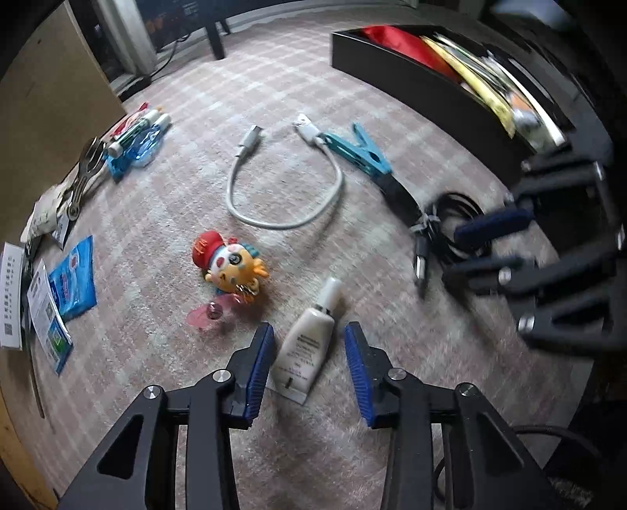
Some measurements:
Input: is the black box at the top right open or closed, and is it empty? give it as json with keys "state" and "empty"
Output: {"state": "open", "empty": false}
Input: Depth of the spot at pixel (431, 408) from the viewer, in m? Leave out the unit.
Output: 0.06
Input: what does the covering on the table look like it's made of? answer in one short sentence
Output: it looks like a checked fabric cloth.
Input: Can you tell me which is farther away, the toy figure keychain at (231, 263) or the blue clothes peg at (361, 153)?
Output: blue clothes peg
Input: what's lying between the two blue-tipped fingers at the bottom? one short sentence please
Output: a small white tube with a cap is lying between them.
